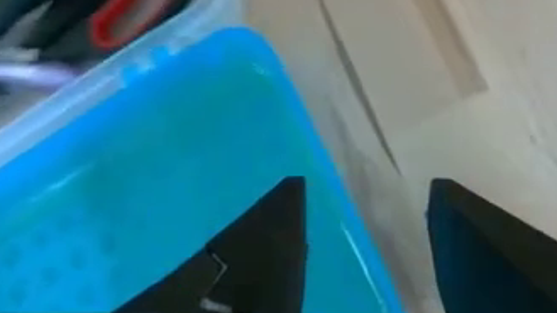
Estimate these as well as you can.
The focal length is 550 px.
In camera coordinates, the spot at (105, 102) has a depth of 23.1 cm.
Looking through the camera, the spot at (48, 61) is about 25.9 cm away.
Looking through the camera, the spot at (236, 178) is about 23.9 cm away.
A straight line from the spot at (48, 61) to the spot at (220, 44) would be 9.3 cm long.
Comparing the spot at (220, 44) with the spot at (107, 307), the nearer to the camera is the spot at (220, 44).
